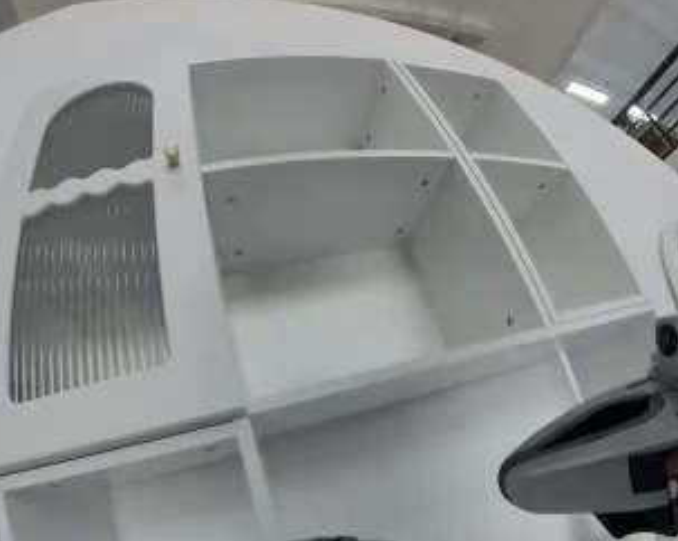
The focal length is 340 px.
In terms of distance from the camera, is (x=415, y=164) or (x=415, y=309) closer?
(x=415, y=164)

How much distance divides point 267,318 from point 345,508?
361 millimetres

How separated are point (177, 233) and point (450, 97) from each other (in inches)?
28.93

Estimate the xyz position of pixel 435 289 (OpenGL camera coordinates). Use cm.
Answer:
(18.8, -3.3, -66.1)

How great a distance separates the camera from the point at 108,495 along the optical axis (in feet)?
1.27

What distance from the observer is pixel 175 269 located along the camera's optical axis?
340 mm

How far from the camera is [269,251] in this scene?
0.63 meters

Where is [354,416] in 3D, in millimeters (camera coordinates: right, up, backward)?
(29, -250, -544)

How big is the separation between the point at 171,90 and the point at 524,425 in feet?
2.90

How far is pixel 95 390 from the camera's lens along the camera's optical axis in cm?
25.9

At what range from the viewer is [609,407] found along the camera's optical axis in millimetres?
149

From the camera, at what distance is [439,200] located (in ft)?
2.01

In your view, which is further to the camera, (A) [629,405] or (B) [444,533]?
(B) [444,533]

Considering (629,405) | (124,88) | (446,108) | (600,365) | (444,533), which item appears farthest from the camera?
(446,108)

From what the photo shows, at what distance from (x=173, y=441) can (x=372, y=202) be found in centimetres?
48.1

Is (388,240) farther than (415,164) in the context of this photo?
Yes

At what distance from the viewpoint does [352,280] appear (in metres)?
0.68

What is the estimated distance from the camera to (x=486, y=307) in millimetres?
522

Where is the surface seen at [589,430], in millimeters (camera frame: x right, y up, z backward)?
(141, -79, -149)

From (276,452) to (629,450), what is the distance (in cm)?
50.0

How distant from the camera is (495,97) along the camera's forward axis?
2.632 ft

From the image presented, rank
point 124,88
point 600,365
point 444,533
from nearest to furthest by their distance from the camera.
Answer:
point 444,533 < point 124,88 < point 600,365

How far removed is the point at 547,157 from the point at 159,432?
843 millimetres
